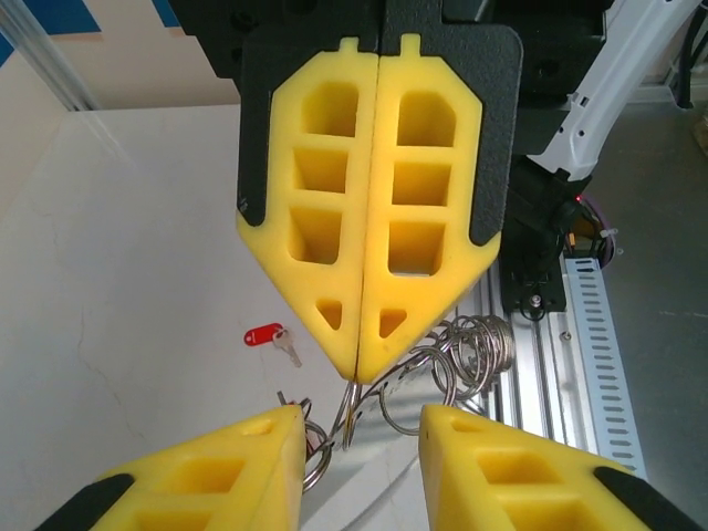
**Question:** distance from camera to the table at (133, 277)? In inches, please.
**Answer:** I'd estimate 23.6 inches.

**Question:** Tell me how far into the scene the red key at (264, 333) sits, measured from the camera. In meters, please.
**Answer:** Somewhere near 0.529 meters.

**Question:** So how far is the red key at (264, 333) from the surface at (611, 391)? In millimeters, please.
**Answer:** Best guess: 388 millimeters.

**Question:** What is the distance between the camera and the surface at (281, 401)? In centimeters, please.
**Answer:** Approximately 48.5 centimeters.

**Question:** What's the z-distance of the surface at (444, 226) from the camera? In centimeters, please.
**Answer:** Approximately 8.3 centimeters.

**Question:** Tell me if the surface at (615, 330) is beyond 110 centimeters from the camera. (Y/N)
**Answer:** N.

